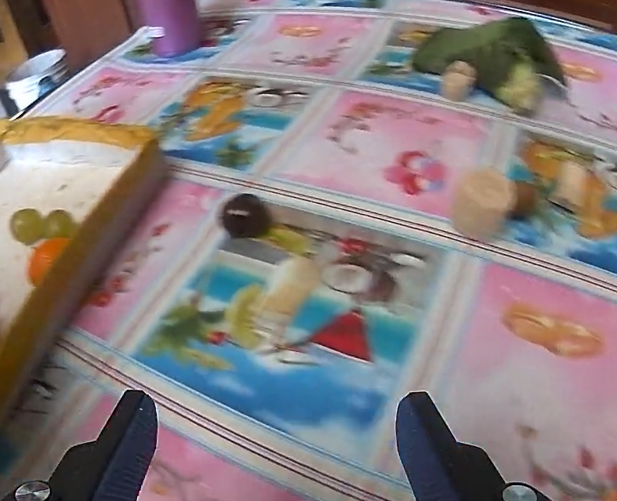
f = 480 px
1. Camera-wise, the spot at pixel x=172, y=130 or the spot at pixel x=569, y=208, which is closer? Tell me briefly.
The spot at pixel x=569, y=208.
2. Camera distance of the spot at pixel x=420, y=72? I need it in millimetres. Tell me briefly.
Roughly 402 millimeters from the viewpoint.
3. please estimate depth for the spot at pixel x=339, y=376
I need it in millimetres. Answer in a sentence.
It's roughly 211 millimeters from the lens.
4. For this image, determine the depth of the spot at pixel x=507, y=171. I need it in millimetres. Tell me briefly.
Estimated at 298 millimeters.
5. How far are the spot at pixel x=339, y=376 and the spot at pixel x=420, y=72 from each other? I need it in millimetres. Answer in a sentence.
My estimate is 300 millimeters.
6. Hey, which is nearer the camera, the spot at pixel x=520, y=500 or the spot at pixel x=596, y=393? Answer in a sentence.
The nearer one is the spot at pixel x=520, y=500.
